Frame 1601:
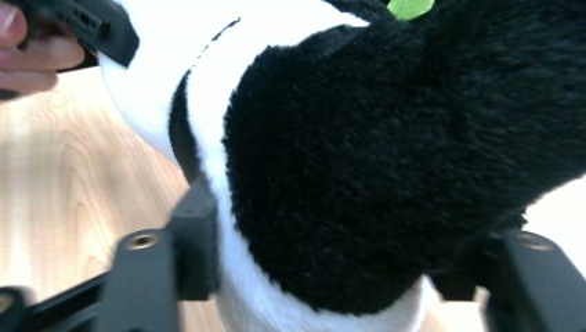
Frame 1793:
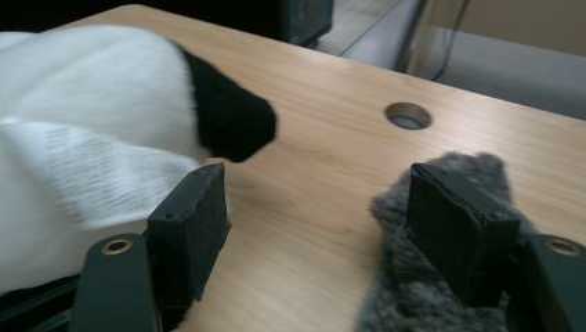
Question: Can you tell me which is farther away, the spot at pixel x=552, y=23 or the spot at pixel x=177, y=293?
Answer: spot at pixel x=552, y=23

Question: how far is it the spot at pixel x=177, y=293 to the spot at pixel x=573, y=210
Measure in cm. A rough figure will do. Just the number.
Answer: 29

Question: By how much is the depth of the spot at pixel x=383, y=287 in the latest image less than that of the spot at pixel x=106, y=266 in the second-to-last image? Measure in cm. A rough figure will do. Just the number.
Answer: 3

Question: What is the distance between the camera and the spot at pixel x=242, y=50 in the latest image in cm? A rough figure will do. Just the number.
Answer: 42

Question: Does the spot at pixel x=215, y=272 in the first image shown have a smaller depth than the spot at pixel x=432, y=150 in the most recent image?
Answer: yes

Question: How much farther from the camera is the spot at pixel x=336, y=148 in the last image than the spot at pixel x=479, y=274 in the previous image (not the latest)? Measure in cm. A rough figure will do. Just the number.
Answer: 21

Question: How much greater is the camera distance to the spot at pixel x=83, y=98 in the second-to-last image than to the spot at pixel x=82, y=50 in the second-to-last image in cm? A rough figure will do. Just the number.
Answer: 18

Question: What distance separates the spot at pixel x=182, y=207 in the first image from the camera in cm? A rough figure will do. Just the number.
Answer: 7

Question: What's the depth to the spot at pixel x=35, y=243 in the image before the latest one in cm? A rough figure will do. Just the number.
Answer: 22

